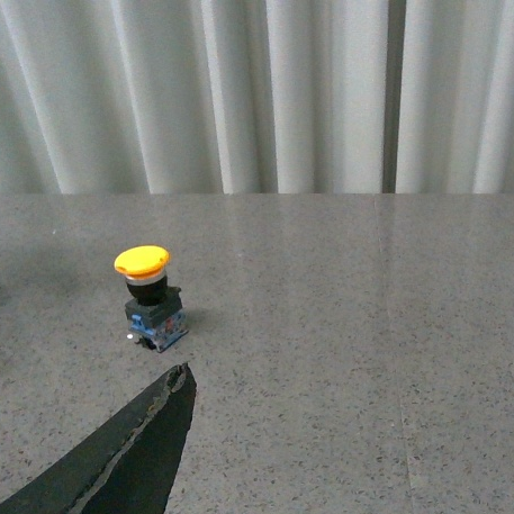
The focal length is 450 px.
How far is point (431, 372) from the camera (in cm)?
33.2
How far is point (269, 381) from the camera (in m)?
0.324
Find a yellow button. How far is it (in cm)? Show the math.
Pixel: (138, 263)
Edge pixels: (115, 262), (168, 262)
Apparent size = 168 - 115 = 53 px
Physical size ~ 3.8 cm
Distance from the camera = focal length * physical size / apparent size = 450 * 3.8 / 53 = 32.3 cm
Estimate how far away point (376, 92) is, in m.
0.603
